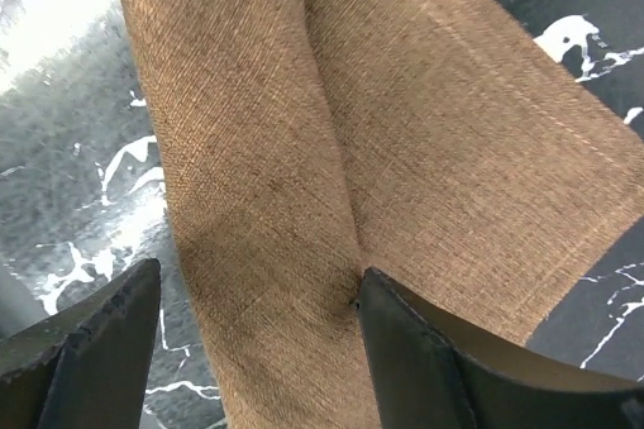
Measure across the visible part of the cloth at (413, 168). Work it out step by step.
Actual size ≈ 14.5 cm
Endpoints: (171, 223), (621, 121)
Apparent size = sqrt((621 - 171)^2 + (223 - 121)^2) = 461 px
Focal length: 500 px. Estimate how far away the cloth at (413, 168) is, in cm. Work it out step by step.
Depth = focal length * actual size / apparent size = 500 * 14.5 / 461 = 15.7 cm
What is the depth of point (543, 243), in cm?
17.0
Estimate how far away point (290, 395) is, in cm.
14.9
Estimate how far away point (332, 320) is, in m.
0.146
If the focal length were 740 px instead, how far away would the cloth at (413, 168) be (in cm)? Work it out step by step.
Depth = focal length * actual size / apparent size = 740 * 14.5 / 461 = 23.3 cm
